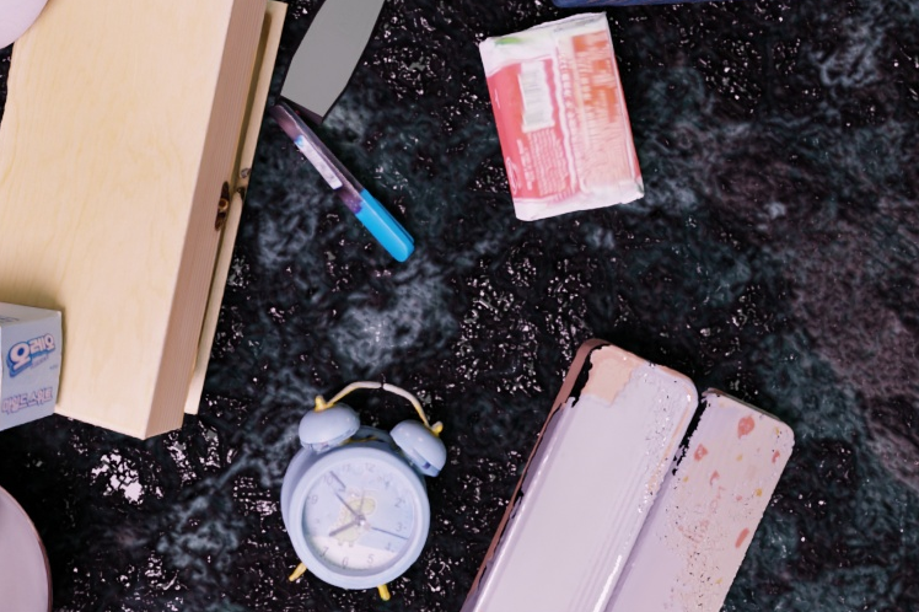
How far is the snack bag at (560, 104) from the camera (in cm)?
67.9
